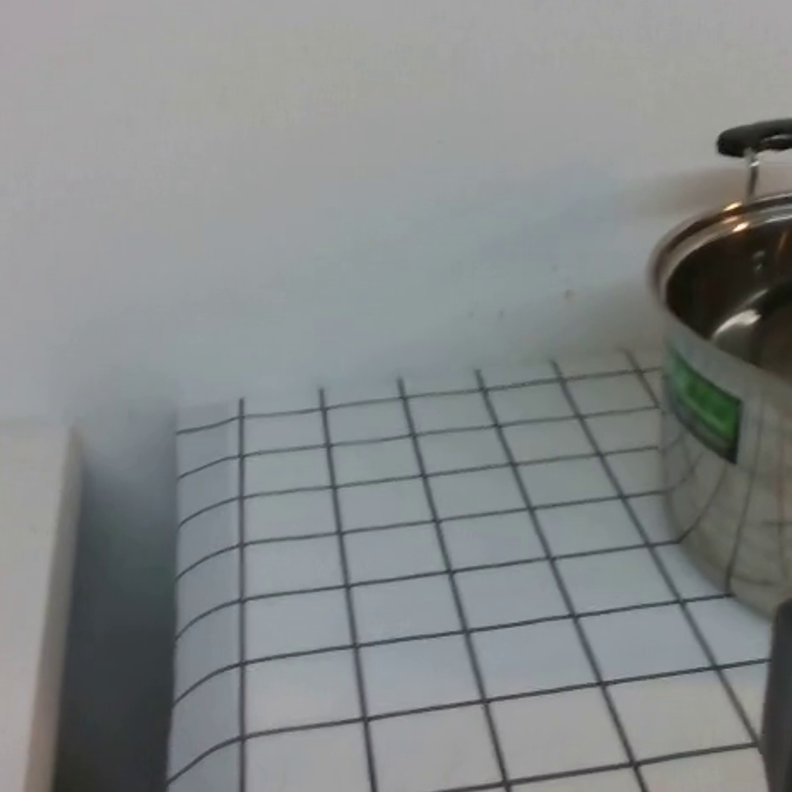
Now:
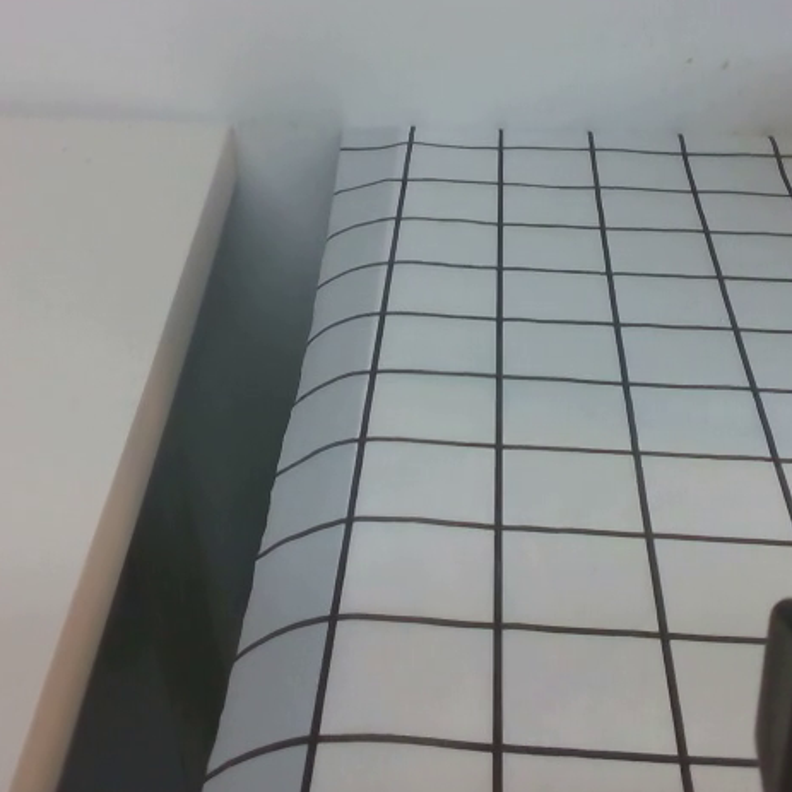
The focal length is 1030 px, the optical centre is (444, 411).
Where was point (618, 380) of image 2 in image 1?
[459, 629]
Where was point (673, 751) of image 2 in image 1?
out of view
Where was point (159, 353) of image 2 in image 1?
[36, 679]
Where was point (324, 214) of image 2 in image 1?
[171, 492]
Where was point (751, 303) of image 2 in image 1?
[560, 529]
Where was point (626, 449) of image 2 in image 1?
[476, 698]
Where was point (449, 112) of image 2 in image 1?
[272, 381]
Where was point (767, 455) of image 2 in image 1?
[593, 681]
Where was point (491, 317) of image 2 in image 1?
[340, 585]
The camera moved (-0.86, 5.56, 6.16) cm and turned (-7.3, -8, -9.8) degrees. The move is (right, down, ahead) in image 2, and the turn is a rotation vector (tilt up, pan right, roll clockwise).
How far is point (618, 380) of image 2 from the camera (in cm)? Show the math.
In image 1: (459, 629)
Lens distortion: small
Without the rotation = (459, 629) rotated by (7.3, 8, 9.8) degrees = (576, 508)
Parallax in y = 508 - 380 = 128 px
Pixels from centre = 508 - 411 = 97 px
Depth = (focal length * move down - pixels from centre * move ahead) / parallax = (1030 * 5.56 - 97 * 6.16) / 128 = (5726.8 - 597.52) / 128 = 5129.28 / 128 = 40.1 cm
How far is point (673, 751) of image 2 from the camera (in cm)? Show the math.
In image 1: out of view, so can't triangulate
Depth ≈ 28.0 cm
